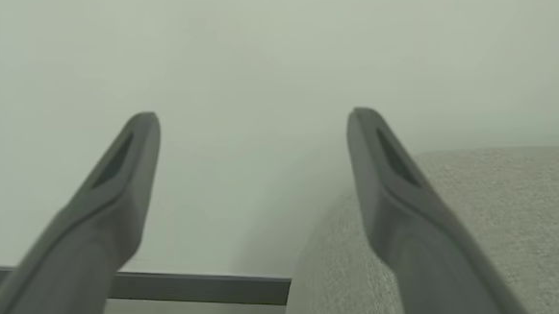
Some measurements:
**Question:** From the spot at pixel <338, 268>, how far is the spot at pixel <304, 106>?
a: 5 centimetres
b: 19 centimetres
c: 8 centimetres
d: 12 centimetres
**Answer:** b

**Question:** The spot at pixel <304, 106> further away than the spot at pixel <378, 311>?
a: No
b: Yes
**Answer:** b

**Question:** i need the depth for the spot at pixel <292, 245>
a: 569 centimetres
b: 54 centimetres
c: 260 centimetres
d: 119 centimetres
**Answer:** b

